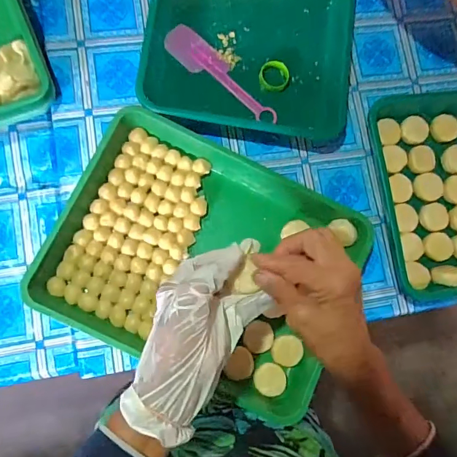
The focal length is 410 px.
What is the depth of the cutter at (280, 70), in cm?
57.6
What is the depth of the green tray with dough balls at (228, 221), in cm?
51.2
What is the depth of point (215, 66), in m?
0.566
